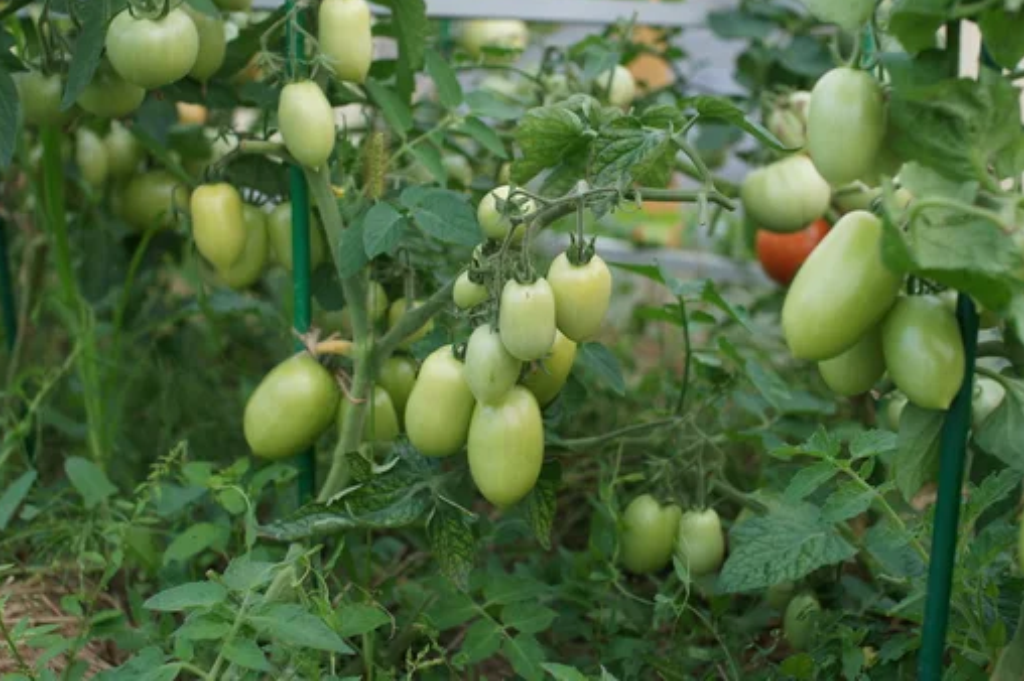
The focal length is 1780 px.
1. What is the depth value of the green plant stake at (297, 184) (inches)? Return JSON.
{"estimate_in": 47.2}
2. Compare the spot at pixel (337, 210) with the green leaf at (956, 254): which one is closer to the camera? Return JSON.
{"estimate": "green leaf at (956, 254)"}
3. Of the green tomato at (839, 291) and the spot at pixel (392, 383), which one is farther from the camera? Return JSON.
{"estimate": "spot at pixel (392, 383)"}
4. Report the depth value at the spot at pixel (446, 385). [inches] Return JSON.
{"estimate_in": 40.3}
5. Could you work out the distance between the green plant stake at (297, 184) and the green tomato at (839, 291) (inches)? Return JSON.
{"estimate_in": 18.5}
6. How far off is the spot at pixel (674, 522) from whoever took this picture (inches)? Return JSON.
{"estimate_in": 47.4}
